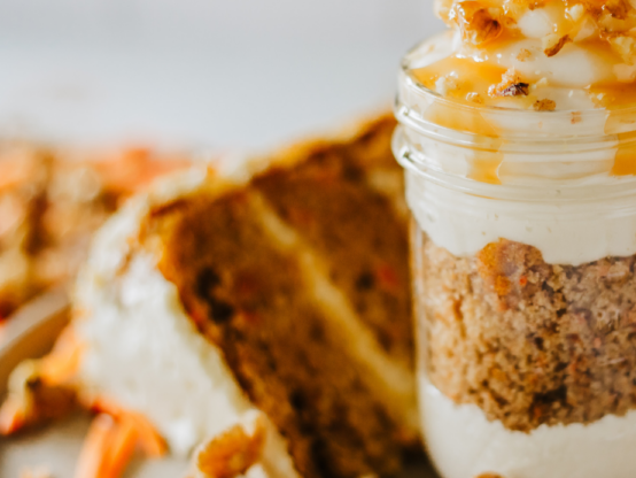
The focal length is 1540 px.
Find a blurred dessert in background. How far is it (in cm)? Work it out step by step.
Position in the image: (265, 311)
Edge pixels: (128, 205), (413, 422)
Apparent size = √((413 − 128)² + (422 − 205)²) = 358 px
Actual size ≈ 9.0 cm
Depth = focal length × actual size ÷ apparent size = 1540 × 9.0 ÷ 358 = 38.7 cm
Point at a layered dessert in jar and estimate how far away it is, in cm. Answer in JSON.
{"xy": [560, 213], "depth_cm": 31.9}
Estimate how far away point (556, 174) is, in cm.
31.6
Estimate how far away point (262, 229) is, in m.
0.399
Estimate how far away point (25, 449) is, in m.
0.384
